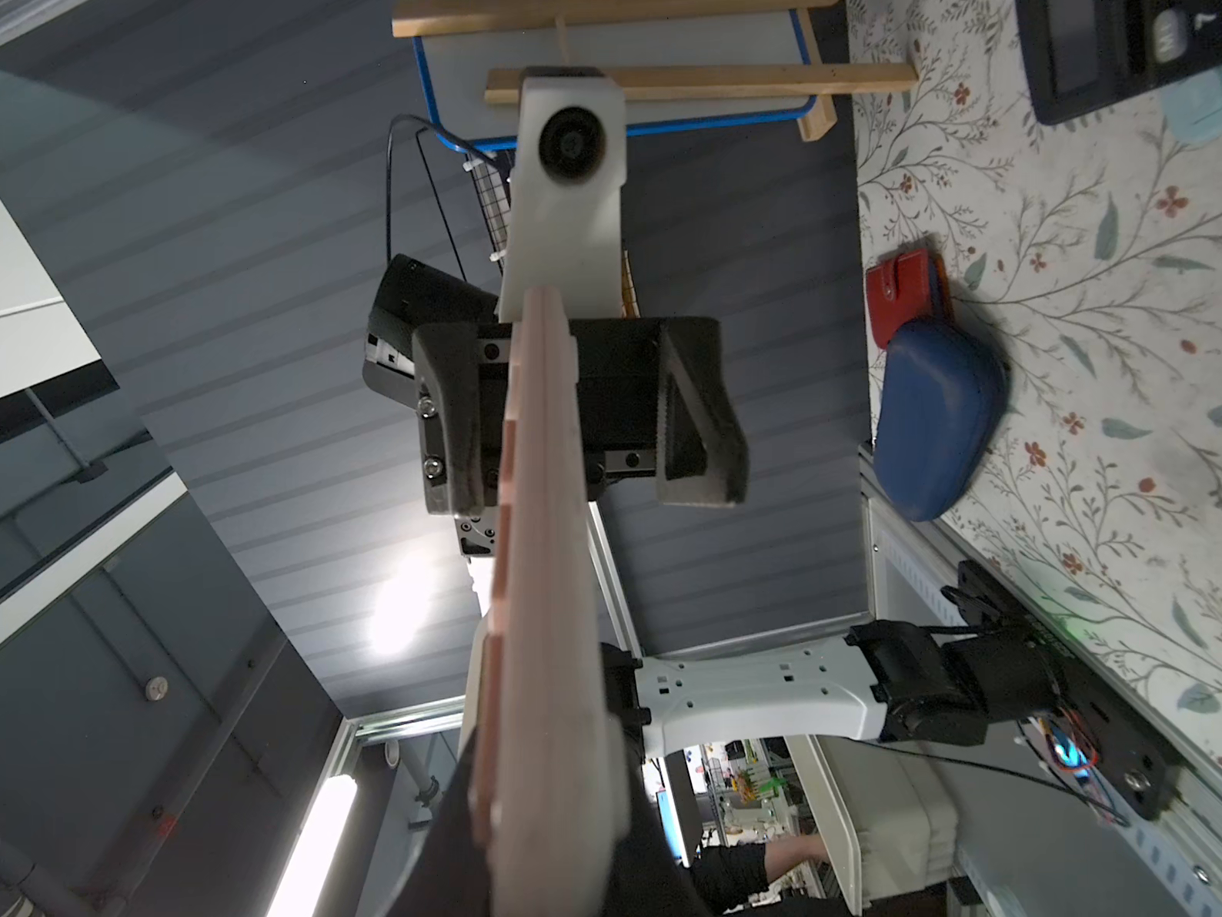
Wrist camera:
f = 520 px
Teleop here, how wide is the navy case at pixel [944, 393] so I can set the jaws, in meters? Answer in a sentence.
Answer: The estimated width of the navy case at pixel [944, 393] is 0.094 meters.
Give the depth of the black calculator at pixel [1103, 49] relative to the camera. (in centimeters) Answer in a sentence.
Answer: Looking through the camera, the black calculator at pixel [1103, 49] is about 22.6 centimeters away.
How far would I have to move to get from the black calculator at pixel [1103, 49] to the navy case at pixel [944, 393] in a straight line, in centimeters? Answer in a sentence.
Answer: The direct distance between the black calculator at pixel [1103, 49] and the navy case at pixel [944, 393] works out to 22.5 centimeters.
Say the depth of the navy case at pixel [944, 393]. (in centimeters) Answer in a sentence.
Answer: The camera is separated from the navy case at pixel [944, 393] by 40.4 centimeters.
